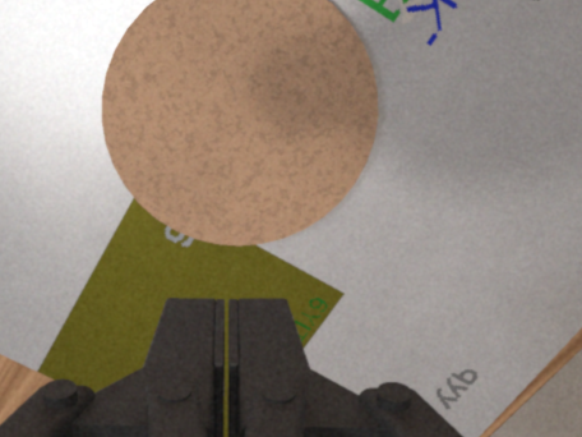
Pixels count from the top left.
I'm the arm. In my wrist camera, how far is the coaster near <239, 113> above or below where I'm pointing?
0.3 centimeters up

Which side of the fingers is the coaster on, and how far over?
0.4 centimeters right

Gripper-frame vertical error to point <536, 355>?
9.1 centimeters down

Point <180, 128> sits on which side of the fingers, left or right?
left

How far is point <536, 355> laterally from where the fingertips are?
12.2 centimeters right

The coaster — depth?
approx. 26.1 centimeters

